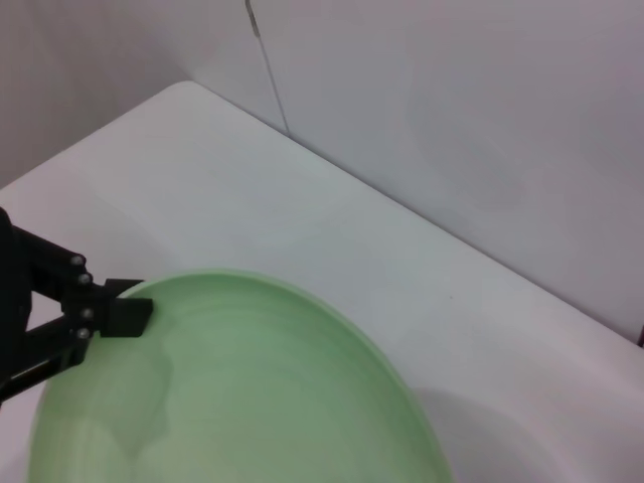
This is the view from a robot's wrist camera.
The spot at (450, 324) and the spot at (231, 77): which is further from the camera? Use a full sentence.
Answer:
Of the spot at (450, 324) and the spot at (231, 77), the more remote from the camera is the spot at (231, 77).
Please report the distance between the lens and the spot at (592, 247). Use a full sentence.
Answer:
The distance between the lens and the spot at (592, 247) is 40.5 centimetres.
Please determine how far apart the spot at (354, 175) and the spot at (231, 77) are. Use a full sentence.
Answer:
The straight-line distance between the spot at (354, 175) and the spot at (231, 77) is 19.1 centimetres.
How far is the spot at (538, 48) from me, looking through this camera? Use a full sentence.
Answer:
Looking through the camera, the spot at (538, 48) is about 33.7 centimetres away.
which is deeper the spot at (354, 175) or the spot at (506, 378)
Use a full sentence.
Answer:
For the spot at (354, 175) versus the spot at (506, 378), the deeper object is the spot at (354, 175).
Estimate the camera's range to the spot at (150, 199). Use a full sentence.
Answer:
The camera sees the spot at (150, 199) at a depth of 64.5 centimetres.
